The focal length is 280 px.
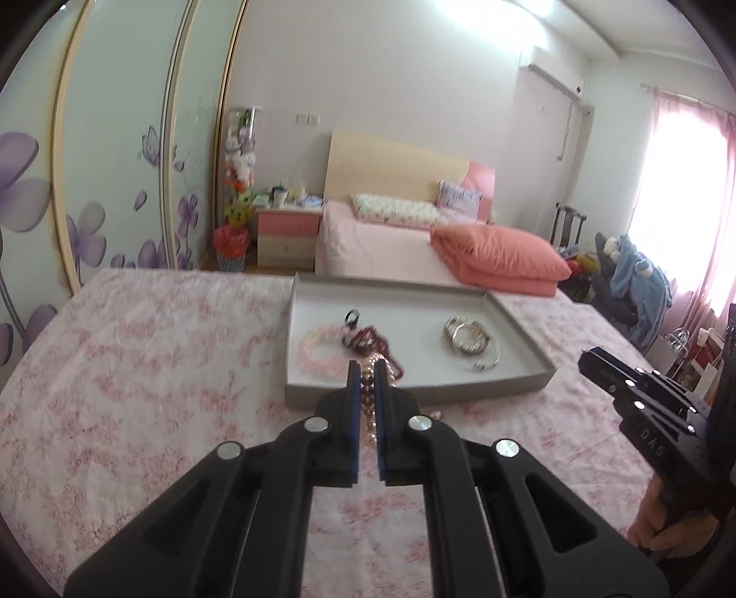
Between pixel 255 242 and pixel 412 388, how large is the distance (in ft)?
6.70

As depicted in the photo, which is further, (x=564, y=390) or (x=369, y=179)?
(x=369, y=179)

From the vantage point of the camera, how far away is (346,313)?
392mm

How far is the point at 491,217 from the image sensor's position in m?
2.45

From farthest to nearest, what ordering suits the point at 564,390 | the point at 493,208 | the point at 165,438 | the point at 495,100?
the point at 493,208, the point at 495,100, the point at 564,390, the point at 165,438

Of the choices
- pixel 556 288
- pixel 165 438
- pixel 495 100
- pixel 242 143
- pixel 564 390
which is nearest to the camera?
pixel 165 438

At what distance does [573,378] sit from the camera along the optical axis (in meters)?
0.34

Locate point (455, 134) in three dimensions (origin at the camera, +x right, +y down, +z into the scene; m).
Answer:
(0.765, -1.436, 2.063)

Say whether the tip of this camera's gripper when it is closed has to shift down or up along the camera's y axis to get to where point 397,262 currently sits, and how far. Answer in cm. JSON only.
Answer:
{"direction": "up", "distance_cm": 22.1}

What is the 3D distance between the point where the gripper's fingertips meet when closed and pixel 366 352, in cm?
18.8

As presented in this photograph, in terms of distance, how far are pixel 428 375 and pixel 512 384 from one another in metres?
0.10

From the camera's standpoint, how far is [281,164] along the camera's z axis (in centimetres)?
197.4

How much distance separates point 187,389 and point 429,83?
2532mm

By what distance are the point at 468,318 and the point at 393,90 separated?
2166mm

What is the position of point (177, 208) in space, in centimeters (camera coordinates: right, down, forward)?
(-109.5, -53.4, 130.9)

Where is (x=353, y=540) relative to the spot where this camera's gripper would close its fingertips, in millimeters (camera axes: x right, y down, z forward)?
(-9, 139, 18)

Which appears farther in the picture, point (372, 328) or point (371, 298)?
point (371, 298)

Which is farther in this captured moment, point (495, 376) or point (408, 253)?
point (408, 253)

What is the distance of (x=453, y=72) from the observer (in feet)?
5.70

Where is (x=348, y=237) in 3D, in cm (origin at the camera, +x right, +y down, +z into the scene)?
(-10.0, -34.9, 154.7)

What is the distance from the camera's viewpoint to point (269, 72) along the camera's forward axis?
153.3 cm

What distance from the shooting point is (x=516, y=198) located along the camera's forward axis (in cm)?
249.6

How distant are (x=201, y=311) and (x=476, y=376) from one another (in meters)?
0.37

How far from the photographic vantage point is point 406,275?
1277mm

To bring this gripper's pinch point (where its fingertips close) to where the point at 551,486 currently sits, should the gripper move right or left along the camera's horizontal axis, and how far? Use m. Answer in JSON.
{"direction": "right", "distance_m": 0.044}

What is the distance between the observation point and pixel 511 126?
81.02 inches

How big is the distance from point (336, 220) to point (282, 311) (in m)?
1.50
